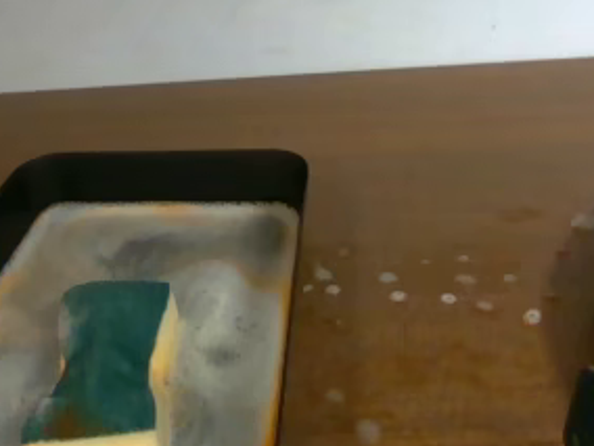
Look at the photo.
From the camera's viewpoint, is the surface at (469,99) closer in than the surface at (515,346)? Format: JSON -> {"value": false}
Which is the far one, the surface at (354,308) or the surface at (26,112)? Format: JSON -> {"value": "surface at (26,112)"}
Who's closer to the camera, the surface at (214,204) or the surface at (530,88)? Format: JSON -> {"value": "surface at (214,204)"}
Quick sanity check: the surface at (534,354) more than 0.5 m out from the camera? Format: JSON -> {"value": false}
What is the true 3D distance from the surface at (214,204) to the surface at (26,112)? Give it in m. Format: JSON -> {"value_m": 0.259}
